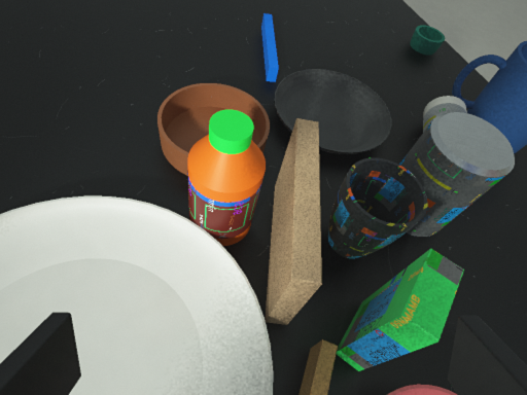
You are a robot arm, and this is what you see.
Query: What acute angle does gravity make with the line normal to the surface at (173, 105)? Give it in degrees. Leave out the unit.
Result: 88
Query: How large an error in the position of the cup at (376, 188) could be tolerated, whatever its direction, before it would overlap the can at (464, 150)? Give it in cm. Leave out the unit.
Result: 1.9
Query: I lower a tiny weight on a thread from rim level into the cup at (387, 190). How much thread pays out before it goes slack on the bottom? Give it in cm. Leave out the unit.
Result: 8.2
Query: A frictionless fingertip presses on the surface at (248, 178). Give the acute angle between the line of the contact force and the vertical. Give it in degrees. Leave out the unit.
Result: 56
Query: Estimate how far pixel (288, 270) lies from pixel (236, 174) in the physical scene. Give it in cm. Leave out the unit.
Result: 7.6
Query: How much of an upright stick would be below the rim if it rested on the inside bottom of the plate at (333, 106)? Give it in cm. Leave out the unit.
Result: 1.6
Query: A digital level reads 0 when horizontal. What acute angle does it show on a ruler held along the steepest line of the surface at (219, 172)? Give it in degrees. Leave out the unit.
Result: 56
